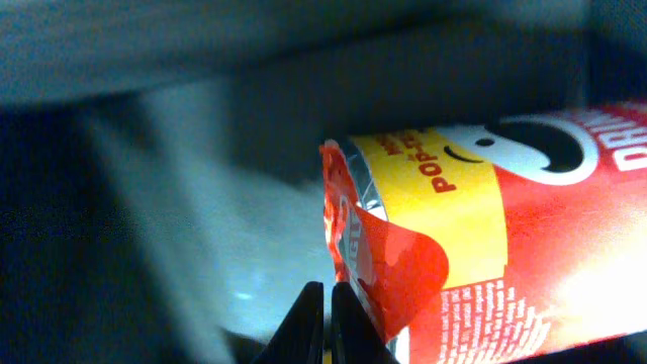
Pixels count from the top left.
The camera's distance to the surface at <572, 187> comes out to 6.9 centimetres.
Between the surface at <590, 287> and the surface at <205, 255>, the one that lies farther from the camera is the surface at <205, 255>.
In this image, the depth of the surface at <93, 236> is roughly 11.8 centimetres.
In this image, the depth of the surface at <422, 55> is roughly 11.8 centimetres.
